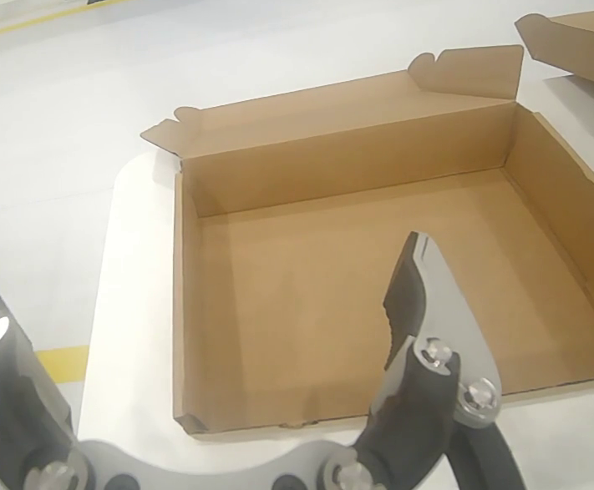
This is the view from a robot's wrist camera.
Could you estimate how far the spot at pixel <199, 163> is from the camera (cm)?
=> about 36.6 centimeters
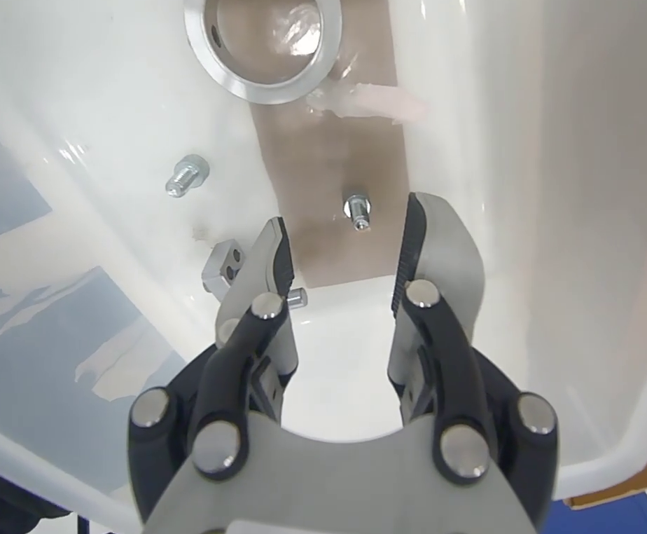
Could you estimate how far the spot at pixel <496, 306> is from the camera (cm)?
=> about 20.4 centimeters
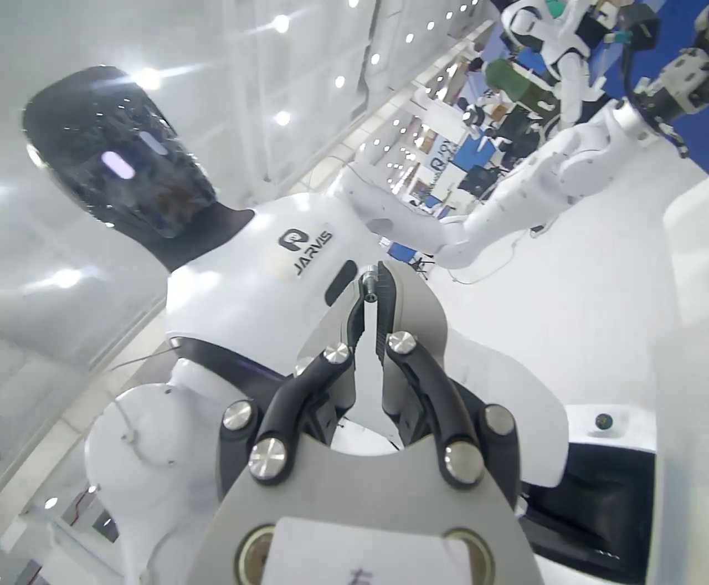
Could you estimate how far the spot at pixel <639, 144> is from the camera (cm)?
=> about 35.4 centimeters
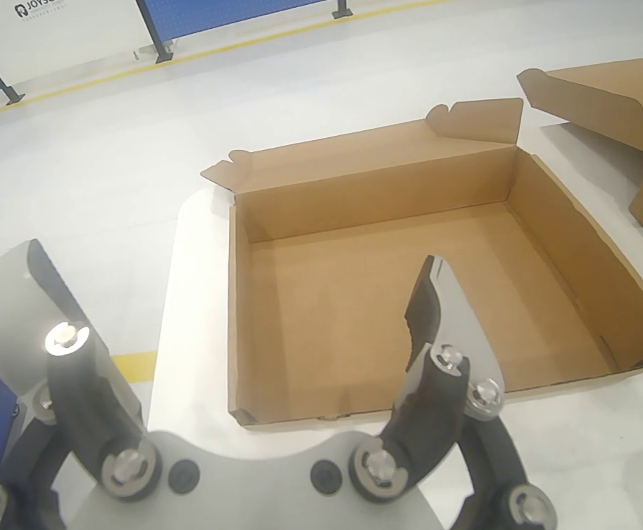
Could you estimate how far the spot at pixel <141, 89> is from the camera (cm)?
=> about 222.7 centimeters
